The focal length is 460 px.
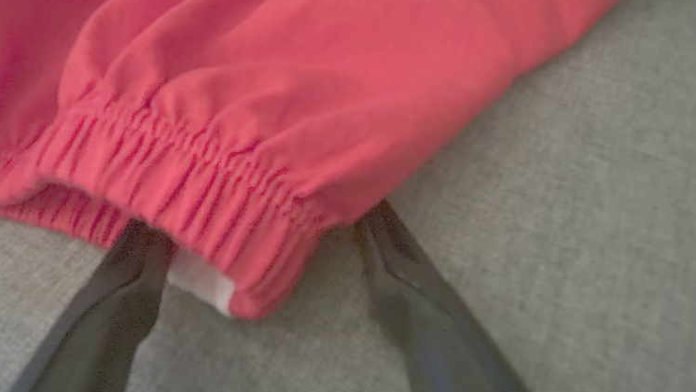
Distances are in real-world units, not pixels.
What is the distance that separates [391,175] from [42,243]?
0.086m

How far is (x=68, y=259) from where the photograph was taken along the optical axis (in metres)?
0.101

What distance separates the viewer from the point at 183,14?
0.333 ft

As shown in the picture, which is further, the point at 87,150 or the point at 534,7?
the point at 534,7

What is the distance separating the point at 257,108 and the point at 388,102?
0.099ft

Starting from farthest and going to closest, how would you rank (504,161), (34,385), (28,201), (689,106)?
(689,106) → (504,161) → (28,201) → (34,385)

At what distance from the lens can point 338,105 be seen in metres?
0.102

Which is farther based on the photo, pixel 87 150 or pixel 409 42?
pixel 409 42

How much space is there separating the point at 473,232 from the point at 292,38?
0.064 m

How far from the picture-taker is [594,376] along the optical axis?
10.0 centimetres

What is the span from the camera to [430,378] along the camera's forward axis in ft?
0.244

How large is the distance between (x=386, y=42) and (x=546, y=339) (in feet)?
0.249

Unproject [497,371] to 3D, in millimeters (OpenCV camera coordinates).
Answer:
(20, 24, 69)

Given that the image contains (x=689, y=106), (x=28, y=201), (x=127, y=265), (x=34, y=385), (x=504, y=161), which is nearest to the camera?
(x=34, y=385)

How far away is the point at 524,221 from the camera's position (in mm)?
118

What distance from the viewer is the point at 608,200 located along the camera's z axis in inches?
4.93

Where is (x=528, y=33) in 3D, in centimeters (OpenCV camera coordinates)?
(4.9, -4.5, 13.4)

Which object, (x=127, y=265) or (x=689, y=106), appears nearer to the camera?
(x=127, y=265)

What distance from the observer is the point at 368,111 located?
0.325ft

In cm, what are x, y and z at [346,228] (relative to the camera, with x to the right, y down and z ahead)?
(-0.1, 0.8, 11.2)

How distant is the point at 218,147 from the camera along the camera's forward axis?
0.285 feet

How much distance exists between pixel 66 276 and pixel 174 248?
30mm

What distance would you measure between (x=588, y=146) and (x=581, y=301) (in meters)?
0.047
